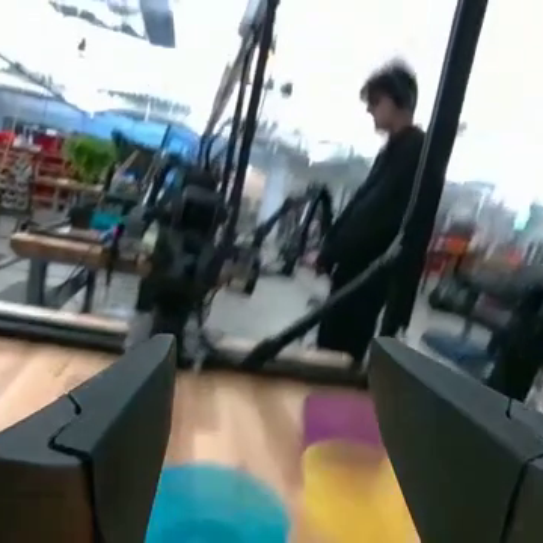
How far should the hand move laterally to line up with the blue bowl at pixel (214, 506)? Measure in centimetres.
3.0 centimetres to the left.
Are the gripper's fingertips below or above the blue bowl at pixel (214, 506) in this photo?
Above.
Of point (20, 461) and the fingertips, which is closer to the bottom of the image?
Point (20, 461).
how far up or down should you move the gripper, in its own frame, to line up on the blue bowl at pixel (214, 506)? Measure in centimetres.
26.7 centimetres down.
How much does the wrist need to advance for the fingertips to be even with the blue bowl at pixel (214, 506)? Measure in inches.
About 8.8 inches.
